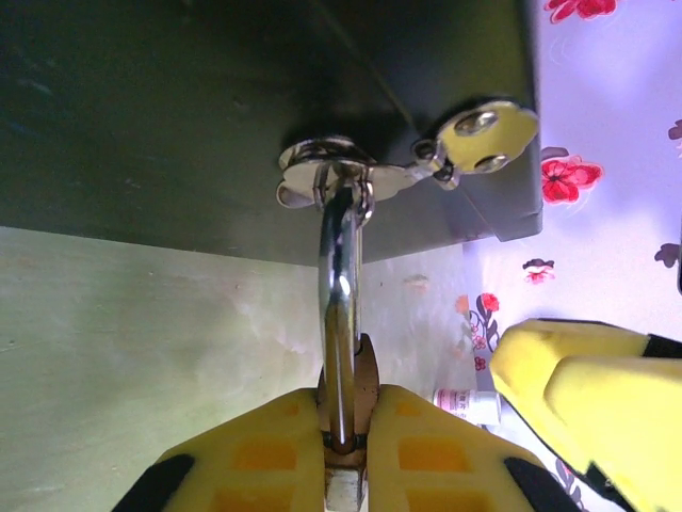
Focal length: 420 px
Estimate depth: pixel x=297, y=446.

The depth is 6.7 centimeters.

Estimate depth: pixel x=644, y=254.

The depth is 56.6 centimeters.

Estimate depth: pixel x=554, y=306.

The depth is 60.8 centimeters.

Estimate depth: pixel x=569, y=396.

The depth is 11.1 centimeters.

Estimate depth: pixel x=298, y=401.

The depth is 8.4 centimeters.

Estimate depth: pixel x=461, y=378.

The depth is 48.1 centimeters.

